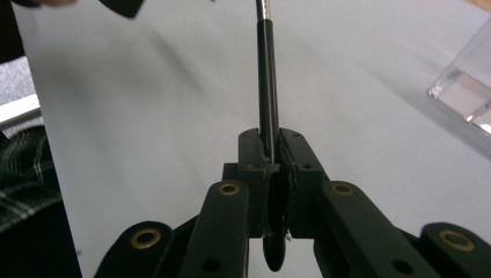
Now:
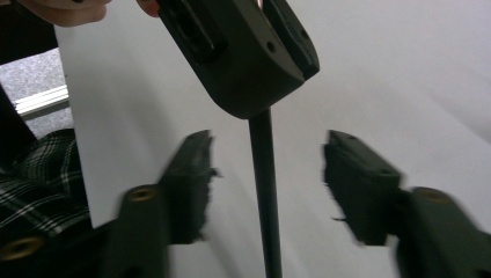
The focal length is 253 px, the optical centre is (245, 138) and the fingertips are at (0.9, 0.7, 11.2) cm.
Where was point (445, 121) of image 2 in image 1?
[376, 89]
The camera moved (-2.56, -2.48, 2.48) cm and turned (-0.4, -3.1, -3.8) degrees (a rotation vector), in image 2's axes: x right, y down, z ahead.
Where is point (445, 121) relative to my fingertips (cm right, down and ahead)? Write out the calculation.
Match in image 1: (376, 89)
Lens distortion: small
Corrected for the turn = (376, 89) rotated by (0.4, 3.1, 3.8) degrees = (397, 95)
Disparity in x = 397 − 445 = -48 px
Pixels from centre = 397 − 245 = 152 px
Depth = (focal length × move right − pixels from centre × move ahead) / disparity = (253 × (-2.56) − 152 × 2.48) / (-48) = (-647.68 − 376.96) / (-48) = -1024.64 / (-48) = 21.3 cm
Right of the camera ≈ 17.1 cm
Down from the camera ≈ -1.5 cm
From the fingertips = (right, down, depth) − fingertips = (17.1, -1.5, 21.3) − (0.9, 0.7, 11.2) = (16.2, -2.2, 10.1) cm
Between the fingers? no
